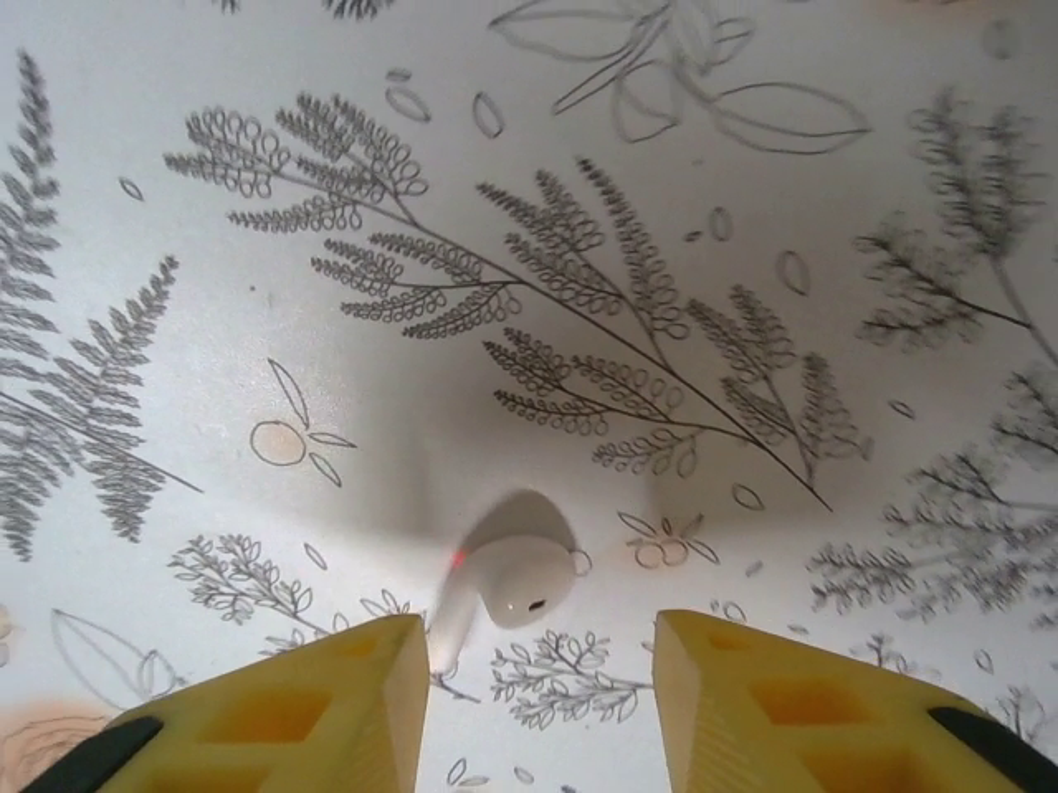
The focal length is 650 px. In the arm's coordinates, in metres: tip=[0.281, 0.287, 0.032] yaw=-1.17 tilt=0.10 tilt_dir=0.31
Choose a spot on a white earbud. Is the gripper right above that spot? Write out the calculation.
White earbud: pixel (526, 579)
Where the gripper would land: (539, 573)
Error right in the image ≈ -0.002 m
Error up in the image ≈ -0.001 m
Image right, in the arm's axes = (cos(yaw), sin(yaw)) = (cos(-1.17), sin(-1.17)) = (0.390, -0.921)
Image up, in the arm's axes = (-sin(yaw), cos(yaw)) = (0.921, 0.390)
Move = error right × image right + error up × image up = -0.002 × (0.390, -0.921) + (-0.001) × (0.921, 0.390) = (-0.002, 0.001) m
New position = tip + move = (0.281, 0.287) + (-0.002, 0.001) = (0.279, 0.288) m
Length of the move = √((-0.002)² + 0.001²) = 0.002 m
Lined up (within 0.02 m)? 0.002 < 0.02, so yes
